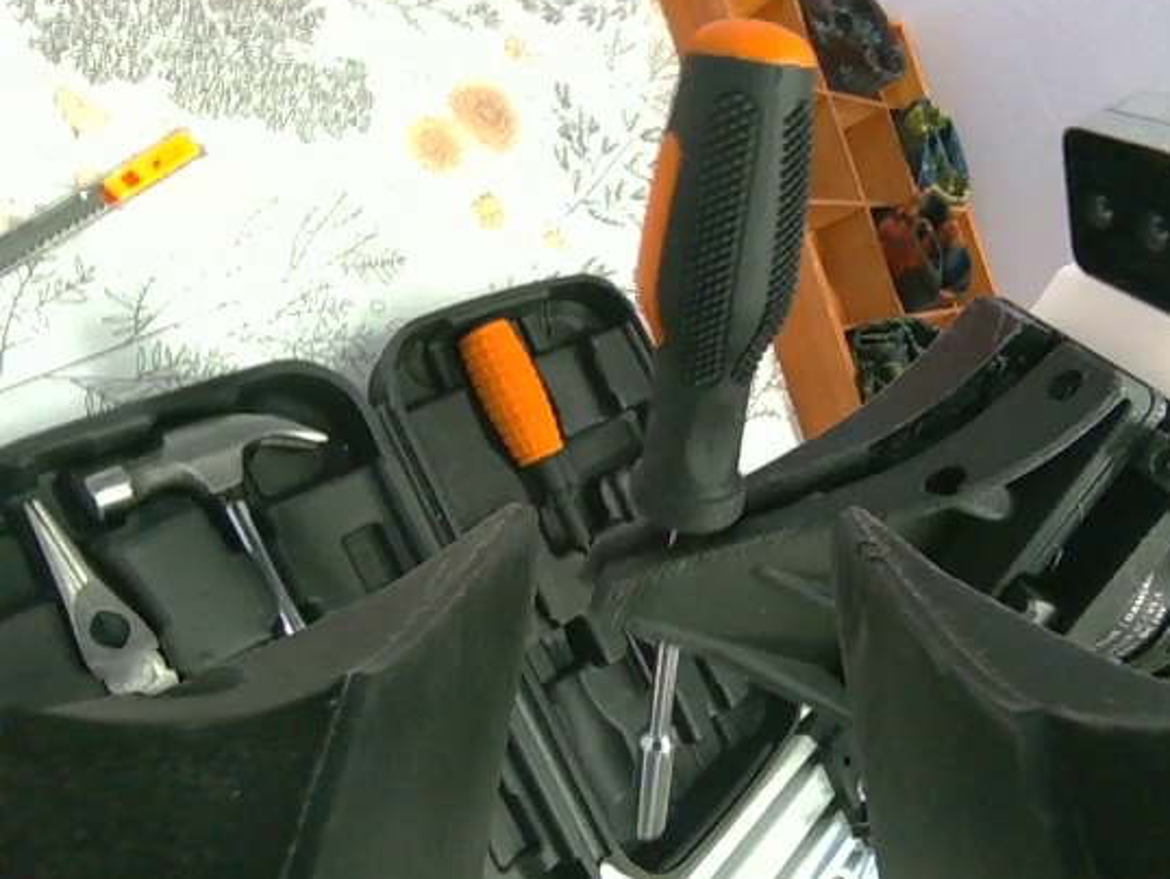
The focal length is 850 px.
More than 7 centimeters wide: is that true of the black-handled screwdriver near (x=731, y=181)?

no

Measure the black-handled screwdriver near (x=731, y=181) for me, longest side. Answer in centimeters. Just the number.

9.9

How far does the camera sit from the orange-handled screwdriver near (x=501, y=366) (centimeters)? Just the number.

36.0

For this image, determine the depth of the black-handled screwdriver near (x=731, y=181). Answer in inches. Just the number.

5.6

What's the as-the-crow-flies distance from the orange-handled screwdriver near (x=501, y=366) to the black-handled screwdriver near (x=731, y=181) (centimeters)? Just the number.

23.6

